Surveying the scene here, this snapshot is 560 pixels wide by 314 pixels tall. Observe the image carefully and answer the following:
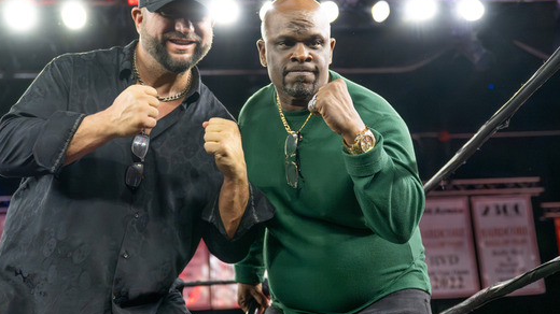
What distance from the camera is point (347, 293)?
1402mm

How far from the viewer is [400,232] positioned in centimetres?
132

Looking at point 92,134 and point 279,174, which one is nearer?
point 92,134

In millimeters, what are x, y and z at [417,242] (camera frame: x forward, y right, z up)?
(1514, 302, -189)

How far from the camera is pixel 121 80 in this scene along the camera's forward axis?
56.0 inches

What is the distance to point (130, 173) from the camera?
1.29 meters

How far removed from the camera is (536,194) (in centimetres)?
811

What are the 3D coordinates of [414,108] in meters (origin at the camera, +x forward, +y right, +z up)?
(8.61, 1.67, 0.61)

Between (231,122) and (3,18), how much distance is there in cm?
503

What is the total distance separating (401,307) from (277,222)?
318mm

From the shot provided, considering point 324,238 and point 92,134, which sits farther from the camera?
point 324,238

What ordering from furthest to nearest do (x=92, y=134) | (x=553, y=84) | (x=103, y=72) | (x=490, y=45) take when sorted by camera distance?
1. (x=553, y=84)
2. (x=490, y=45)
3. (x=103, y=72)
4. (x=92, y=134)

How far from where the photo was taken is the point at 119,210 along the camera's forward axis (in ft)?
4.23

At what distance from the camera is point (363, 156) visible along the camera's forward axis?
1304 mm

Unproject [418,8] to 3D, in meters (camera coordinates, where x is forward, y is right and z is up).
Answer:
(5.67, 1.13, 1.22)

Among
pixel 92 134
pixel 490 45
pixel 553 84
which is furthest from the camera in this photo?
pixel 553 84

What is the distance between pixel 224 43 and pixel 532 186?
4.31 metres

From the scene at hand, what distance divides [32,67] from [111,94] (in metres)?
6.06

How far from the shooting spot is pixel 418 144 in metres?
8.61

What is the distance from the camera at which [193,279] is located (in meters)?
7.35

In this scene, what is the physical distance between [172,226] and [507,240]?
703 cm

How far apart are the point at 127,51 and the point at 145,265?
47 centimetres

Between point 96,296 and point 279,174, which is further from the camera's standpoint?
point 279,174
